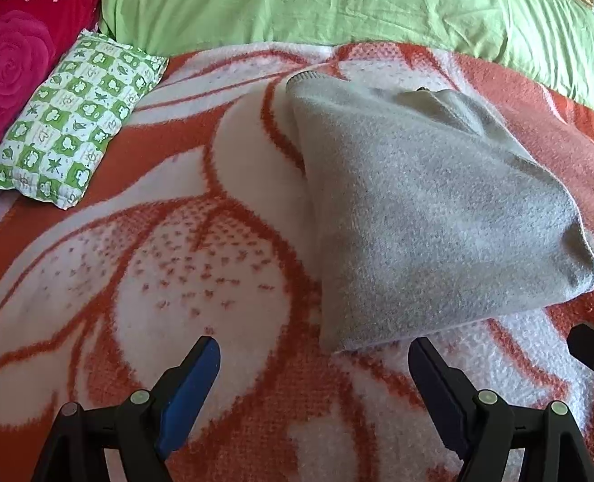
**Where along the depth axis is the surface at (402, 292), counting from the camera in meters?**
The distance from the camera to the surface at (402, 292) comes out to 0.135 meters.

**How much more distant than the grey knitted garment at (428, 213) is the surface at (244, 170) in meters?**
The front-to-back separation from the grey knitted garment at (428, 213) back to the surface at (244, 170) is 0.121 meters.

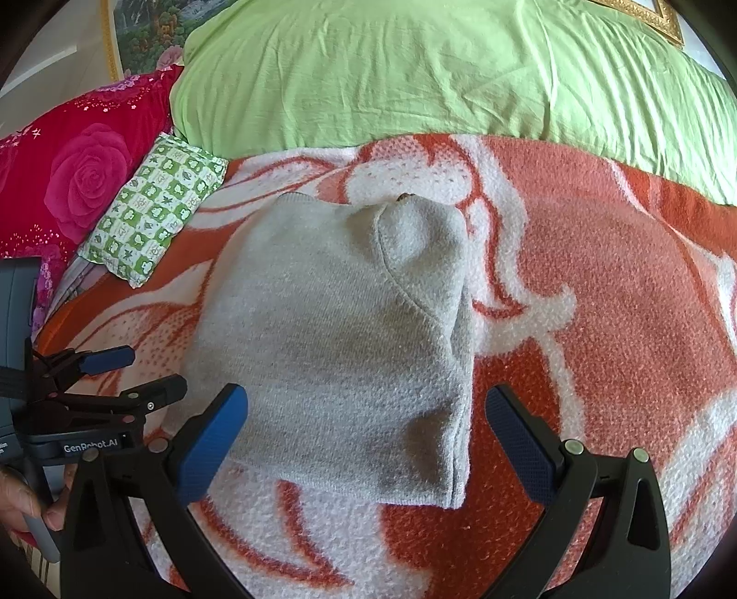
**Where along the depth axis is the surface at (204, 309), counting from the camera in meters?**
The distance from the camera to the surface at (204, 309) comes out to 0.217 meters.

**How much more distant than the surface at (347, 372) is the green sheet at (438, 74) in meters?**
The front-to-back separation from the surface at (347, 372) back to the green sheet at (438, 74) is 0.133 meters.

